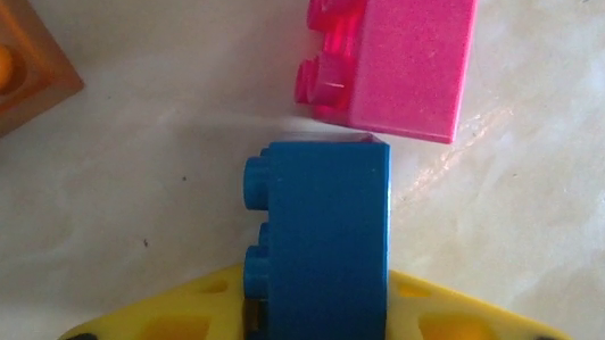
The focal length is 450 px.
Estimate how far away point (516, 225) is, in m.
0.114
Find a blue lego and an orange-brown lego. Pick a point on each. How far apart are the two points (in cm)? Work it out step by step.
Blue lego: pixel (316, 263), depth ≈ 7.2 cm
Orange-brown lego: pixel (14, 73), depth ≈ 7.2 cm
Gap in the image plane ≈ 5.8 cm
Depth gap = 7.2 - 7.2 = 0.0 cm
Straight-line distance = sqrt(gap in the image plane^2 + depth gap^2) = sqrt(5.8^2 + 0.0^2) = 5.8 cm
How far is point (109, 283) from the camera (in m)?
0.097
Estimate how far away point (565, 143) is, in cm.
11.6
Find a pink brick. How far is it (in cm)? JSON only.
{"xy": [392, 13], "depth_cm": 7.3}
